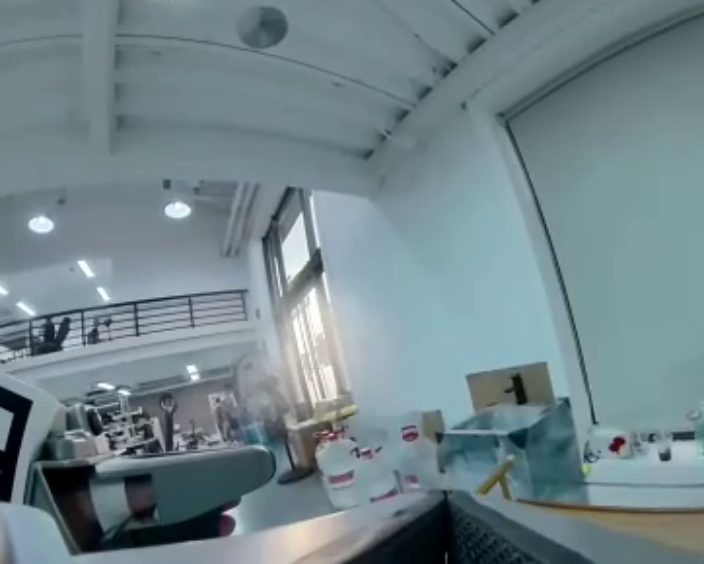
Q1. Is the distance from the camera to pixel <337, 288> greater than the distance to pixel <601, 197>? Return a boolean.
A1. true

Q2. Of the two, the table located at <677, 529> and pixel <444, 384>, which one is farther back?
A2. pixel <444, 384>

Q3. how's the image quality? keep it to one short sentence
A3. it's fairly soft and hazy, with a wide-angle curve to the lines and a bright glow at the window.

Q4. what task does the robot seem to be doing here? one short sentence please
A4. it's not clear that any task is under way, since the view just shows a big workshop-like room and nothing being handled.

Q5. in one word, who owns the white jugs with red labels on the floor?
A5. unknown

